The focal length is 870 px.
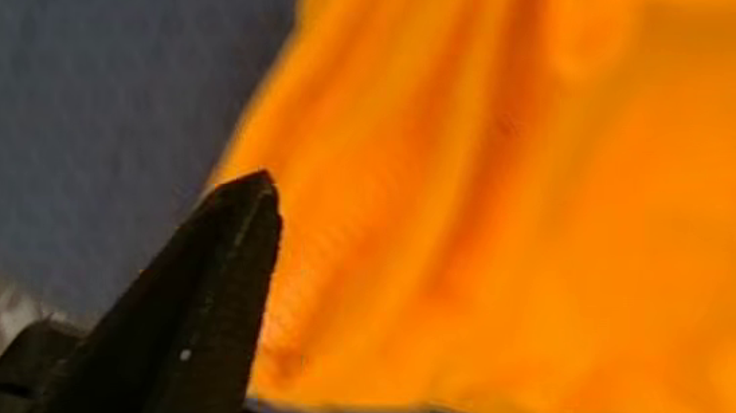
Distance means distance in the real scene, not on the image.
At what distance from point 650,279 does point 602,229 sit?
0.048ft

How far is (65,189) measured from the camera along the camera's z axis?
8.49 inches

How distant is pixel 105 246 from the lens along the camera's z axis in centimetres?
22.1

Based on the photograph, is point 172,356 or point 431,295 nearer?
point 172,356

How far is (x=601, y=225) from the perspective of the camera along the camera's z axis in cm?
17.5

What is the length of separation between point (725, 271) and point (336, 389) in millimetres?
86

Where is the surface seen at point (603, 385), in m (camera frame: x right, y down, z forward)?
(0.050, 0.038, 0.180)

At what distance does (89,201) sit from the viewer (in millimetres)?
216

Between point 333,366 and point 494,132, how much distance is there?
2.37 inches

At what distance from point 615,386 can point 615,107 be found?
2.33 inches

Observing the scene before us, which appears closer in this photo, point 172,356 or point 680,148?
point 172,356

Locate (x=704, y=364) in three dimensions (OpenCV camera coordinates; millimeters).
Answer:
(69, 33, 172)

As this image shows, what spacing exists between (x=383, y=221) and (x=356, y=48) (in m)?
0.04

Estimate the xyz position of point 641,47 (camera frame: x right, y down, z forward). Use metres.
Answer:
(0.053, -0.031, 0.164)

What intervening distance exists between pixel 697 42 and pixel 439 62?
0.166ft

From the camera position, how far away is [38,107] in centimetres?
20.8

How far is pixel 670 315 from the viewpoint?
0.17 meters

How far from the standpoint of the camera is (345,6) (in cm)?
17.8

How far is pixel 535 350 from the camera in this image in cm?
18.2

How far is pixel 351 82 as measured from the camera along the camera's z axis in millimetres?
183

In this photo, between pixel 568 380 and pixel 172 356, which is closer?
pixel 172 356
